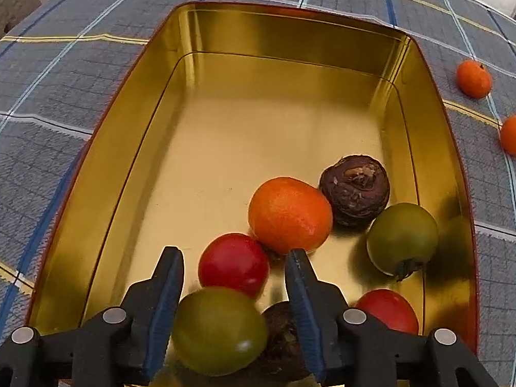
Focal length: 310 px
Q1. Is the dark wrinkled fruit at column 280, row 362 located up or down from the orange fruit at column 288, row 214, as seen in the picture?
A: down
B: up
A1. A

Q2. For the dark wrinkled fruit at column 280, row 362 to reach the location of the green fruit at column 220, row 332, what distances along the camera's left/right, up/down and forward/back are needed?
A: right: 2.3 centimetres / up: 2.0 centimetres / back: 0.8 centimetres
B: left: 2.3 centimetres / up: 2.0 centimetres / back: 0.8 centimetres
A2. B

Q3. Is the orange fruit at column 288, row 214 narrower than a width of 2 centimetres?
A: No
B: Yes
A3. A

